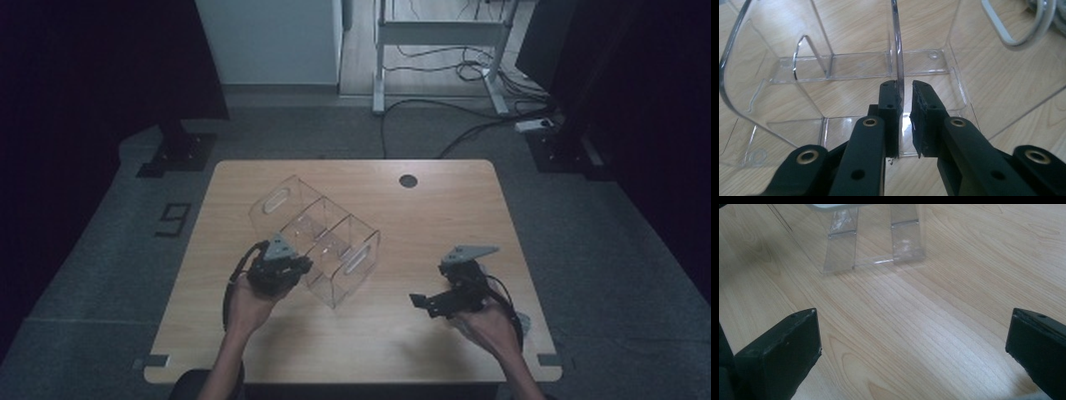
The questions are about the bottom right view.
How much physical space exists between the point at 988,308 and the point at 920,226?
0.515ft

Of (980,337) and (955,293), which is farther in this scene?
(955,293)

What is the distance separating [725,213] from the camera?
1.340 feet

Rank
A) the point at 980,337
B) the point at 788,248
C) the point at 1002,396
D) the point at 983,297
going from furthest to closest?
the point at 788,248 → the point at 983,297 → the point at 980,337 → the point at 1002,396

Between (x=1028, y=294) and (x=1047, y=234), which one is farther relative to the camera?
(x=1047, y=234)

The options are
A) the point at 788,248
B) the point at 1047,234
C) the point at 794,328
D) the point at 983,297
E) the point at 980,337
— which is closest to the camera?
the point at 794,328

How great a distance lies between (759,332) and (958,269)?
26.0cm

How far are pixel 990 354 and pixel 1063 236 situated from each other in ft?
0.597

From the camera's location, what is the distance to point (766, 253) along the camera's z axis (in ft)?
1.039

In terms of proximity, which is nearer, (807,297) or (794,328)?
(794,328)

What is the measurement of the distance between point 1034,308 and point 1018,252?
77mm

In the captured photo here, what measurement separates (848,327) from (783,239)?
0.221m

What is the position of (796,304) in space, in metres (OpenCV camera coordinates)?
(-0.126, 0.003, 0.252)

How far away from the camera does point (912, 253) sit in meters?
0.258

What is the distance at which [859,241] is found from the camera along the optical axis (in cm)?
29.0

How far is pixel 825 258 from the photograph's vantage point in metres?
0.285

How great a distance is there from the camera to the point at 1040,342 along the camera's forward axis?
0.069 metres

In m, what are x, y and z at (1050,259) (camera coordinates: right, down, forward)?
(0.184, -0.049, 0.217)

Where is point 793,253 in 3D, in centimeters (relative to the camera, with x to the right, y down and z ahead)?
(-15.8, -7.7, 30.5)

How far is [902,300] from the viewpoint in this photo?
22.5 cm

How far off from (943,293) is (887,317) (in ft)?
0.231

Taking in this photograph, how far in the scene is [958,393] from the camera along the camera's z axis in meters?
0.168

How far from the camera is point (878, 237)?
0.286 meters
